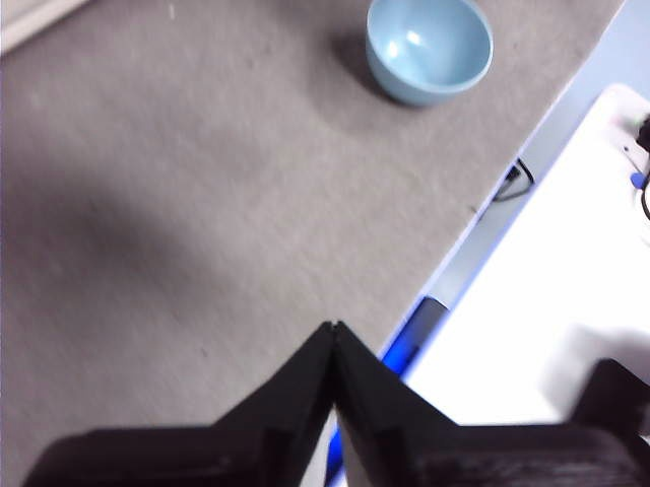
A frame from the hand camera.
1. Check whether the bowl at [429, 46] sits less than 20 cm away from the jaw tips. Answer yes or no.
No.
